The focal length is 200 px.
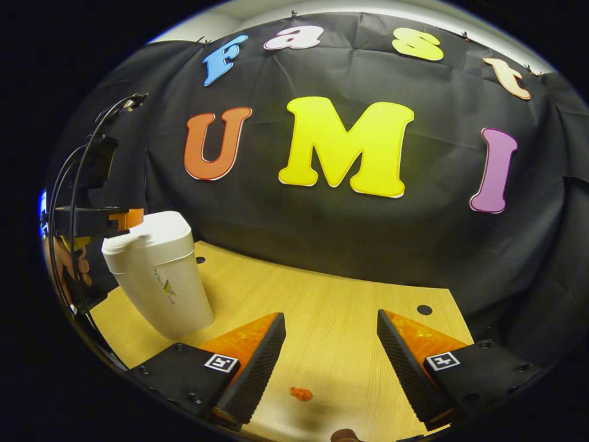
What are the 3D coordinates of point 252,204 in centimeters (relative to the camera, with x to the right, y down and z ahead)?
(-14.6, -6.3, 66.7)

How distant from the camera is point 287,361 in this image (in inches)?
13.06

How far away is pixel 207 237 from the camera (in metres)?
0.833

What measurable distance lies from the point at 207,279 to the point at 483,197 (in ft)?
3.086

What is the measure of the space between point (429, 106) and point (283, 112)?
438 millimetres

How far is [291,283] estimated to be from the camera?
63.4 centimetres

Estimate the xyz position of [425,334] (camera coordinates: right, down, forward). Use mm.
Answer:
(76, 81, 82)

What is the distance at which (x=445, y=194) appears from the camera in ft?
1.378

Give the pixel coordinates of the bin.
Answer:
(157, 277)

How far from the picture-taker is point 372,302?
1.719 feet

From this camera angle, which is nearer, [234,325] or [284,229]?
[234,325]

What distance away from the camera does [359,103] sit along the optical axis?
17.33 inches

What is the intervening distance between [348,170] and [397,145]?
159mm

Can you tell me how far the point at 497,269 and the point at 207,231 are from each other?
1.171 meters

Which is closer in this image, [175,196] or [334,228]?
[334,228]

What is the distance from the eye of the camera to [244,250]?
2.535 feet

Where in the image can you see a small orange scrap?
(300, 393)

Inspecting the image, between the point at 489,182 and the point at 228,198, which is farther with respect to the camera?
the point at 228,198

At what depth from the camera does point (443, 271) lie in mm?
504
